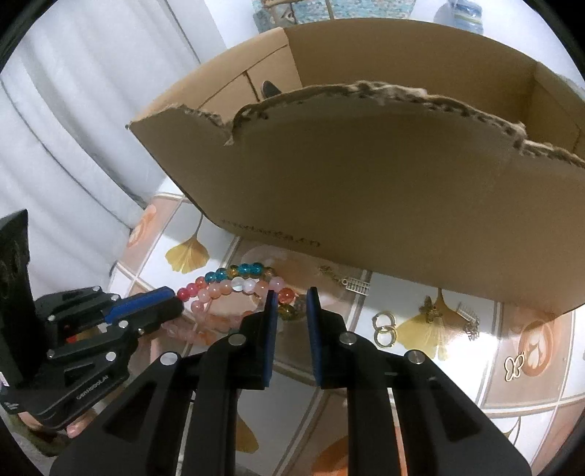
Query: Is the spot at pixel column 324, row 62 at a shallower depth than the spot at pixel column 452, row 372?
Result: nope
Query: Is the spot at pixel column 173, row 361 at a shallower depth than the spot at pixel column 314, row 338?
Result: yep
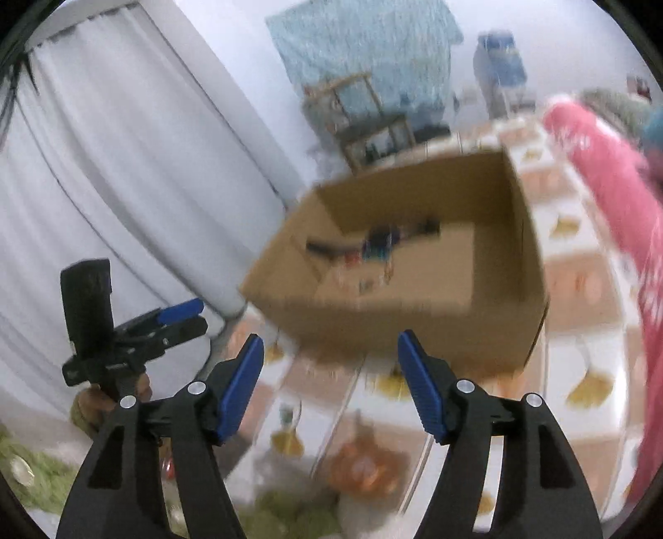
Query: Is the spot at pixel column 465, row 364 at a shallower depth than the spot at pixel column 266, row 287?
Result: yep
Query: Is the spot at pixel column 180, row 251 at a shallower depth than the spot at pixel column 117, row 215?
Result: nope
